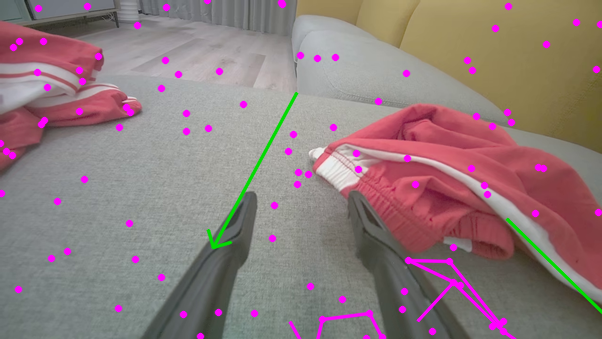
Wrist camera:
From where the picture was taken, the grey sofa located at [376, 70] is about 645 mm away.
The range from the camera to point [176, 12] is 2983 mm.
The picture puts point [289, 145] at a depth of 222 mm.
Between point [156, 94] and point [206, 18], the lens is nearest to point [156, 94].
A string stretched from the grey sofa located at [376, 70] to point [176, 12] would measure 3578 mm.
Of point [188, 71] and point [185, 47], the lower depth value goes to point [188, 71].
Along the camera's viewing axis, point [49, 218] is 130 mm out.
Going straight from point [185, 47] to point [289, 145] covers 2222 mm.
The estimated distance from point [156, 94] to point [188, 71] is 1414 mm.
